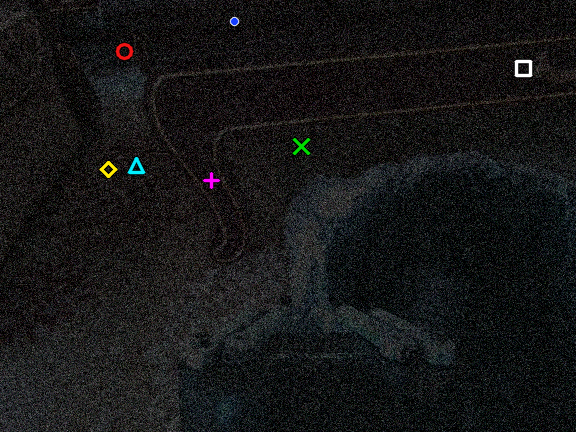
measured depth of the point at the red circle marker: 210.6cm
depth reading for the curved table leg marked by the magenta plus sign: 64.7cm
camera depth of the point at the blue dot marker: 46.3cm
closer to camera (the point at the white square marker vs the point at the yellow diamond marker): The point at the white square marker
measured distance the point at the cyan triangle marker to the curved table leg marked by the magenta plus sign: 59.6cm
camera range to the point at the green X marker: 115.5cm
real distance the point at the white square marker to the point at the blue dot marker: 46.5cm
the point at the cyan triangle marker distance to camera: 112.2cm
